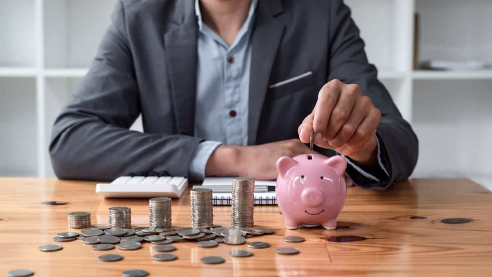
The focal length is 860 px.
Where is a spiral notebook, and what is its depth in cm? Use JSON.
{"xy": [226, 187], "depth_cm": 120.1}
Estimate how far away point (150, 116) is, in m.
1.582
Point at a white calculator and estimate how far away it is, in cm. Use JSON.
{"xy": [143, 187], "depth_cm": 118.5}
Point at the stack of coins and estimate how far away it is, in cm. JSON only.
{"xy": [242, 201], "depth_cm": 102.1}
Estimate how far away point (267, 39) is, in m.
1.577
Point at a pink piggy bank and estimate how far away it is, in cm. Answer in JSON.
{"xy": [310, 189], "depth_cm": 99.7}
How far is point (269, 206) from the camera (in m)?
1.141
